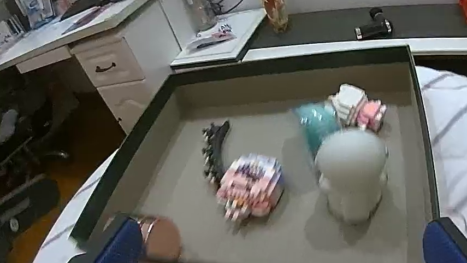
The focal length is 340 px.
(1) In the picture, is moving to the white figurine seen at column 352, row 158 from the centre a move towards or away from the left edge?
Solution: away from
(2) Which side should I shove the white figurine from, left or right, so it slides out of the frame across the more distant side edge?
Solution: right
